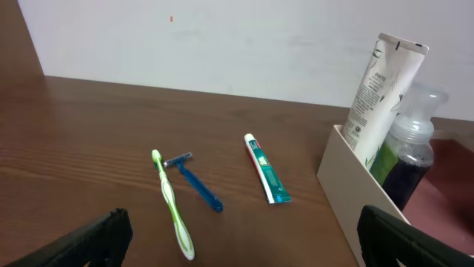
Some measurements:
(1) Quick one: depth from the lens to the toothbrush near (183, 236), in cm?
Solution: 25.6 cm
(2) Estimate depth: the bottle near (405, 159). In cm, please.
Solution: 26.8 cm
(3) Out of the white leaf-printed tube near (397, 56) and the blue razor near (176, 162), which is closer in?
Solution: the white leaf-printed tube
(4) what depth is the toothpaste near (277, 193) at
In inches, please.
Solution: 12.8 in
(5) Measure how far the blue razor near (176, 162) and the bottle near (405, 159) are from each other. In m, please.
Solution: 0.301 m
